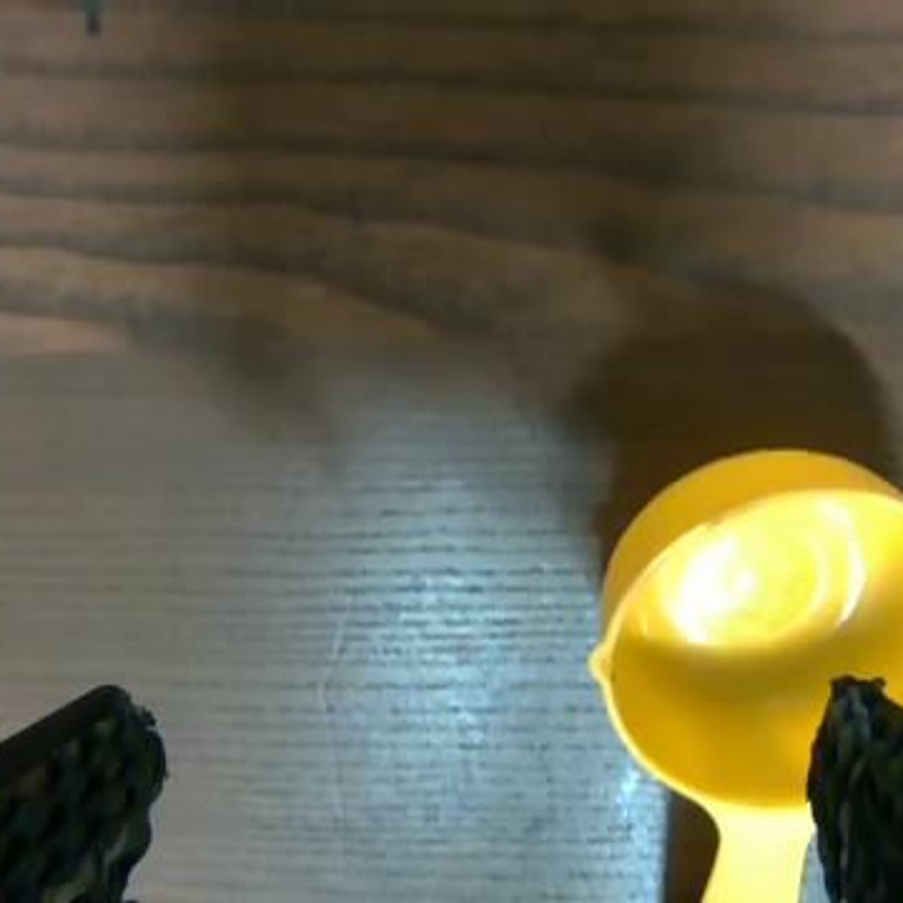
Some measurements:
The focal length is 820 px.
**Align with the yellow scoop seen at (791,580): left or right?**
right

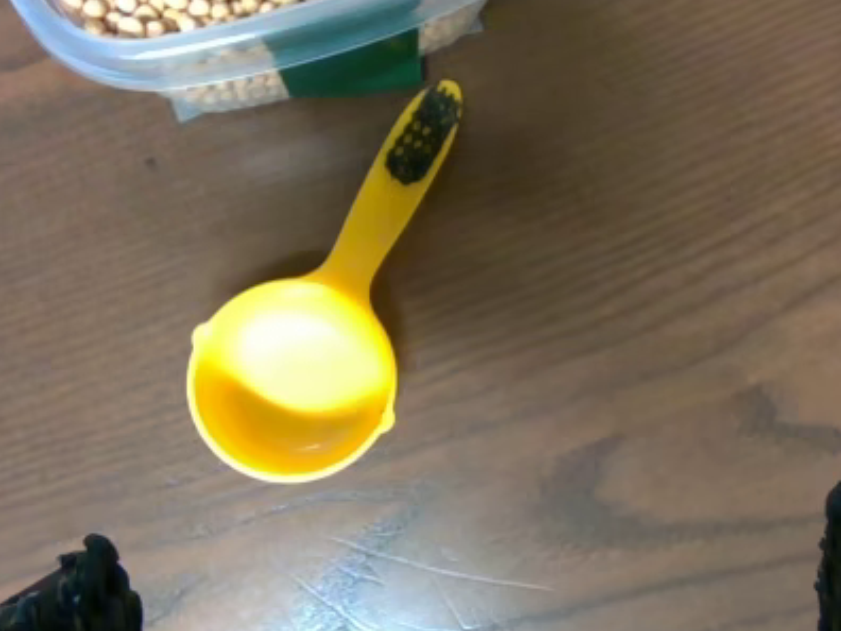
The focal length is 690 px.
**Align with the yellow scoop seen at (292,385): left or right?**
left

